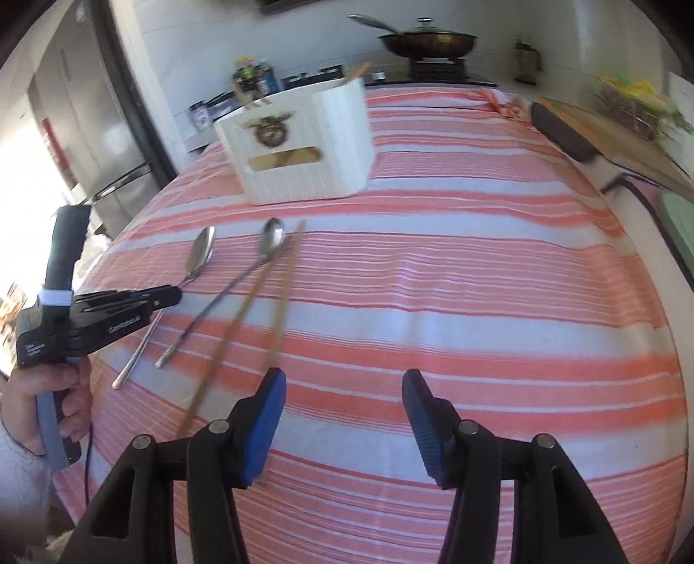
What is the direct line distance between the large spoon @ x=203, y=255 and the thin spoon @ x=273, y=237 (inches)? 3.4 inches
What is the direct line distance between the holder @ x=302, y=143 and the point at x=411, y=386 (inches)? 10.0 inches
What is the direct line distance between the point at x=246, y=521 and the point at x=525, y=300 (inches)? 9.1 inches
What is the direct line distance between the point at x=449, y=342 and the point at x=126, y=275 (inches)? 16.7 inches
